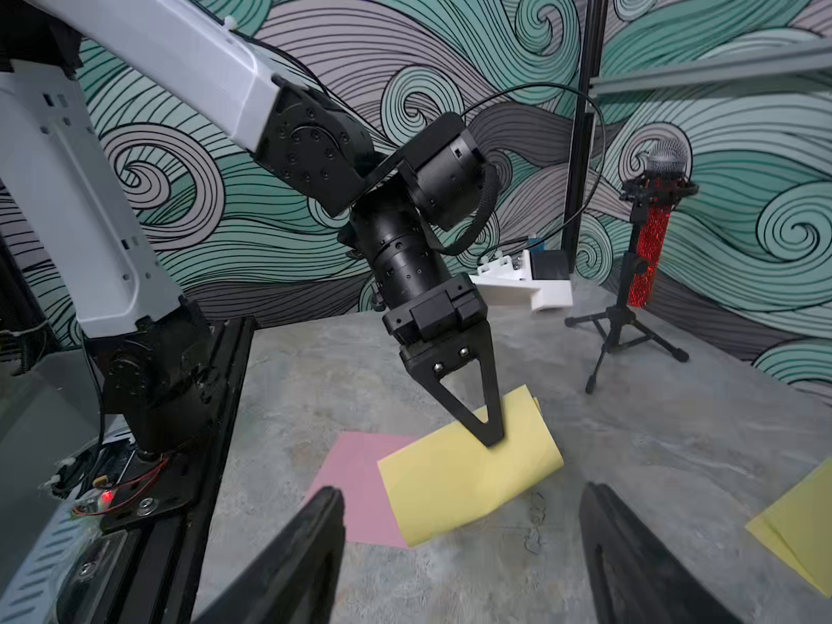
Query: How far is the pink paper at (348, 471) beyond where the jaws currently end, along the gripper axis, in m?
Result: Close to 0.199 m.
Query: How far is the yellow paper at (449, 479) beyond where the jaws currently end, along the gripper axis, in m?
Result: Close to 0.108 m.
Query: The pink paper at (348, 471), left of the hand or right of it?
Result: It's left for the pink paper at (348, 471).
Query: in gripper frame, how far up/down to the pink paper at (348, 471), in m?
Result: For the arm to point straight at the pink paper at (348, 471), its up/down shift in the tool frame is 0.226 m down.
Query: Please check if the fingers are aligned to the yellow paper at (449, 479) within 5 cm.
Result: Nope
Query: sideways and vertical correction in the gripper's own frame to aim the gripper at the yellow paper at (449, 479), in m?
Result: It's 0.006 m to the left and 0.123 m down in the gripper's frame.
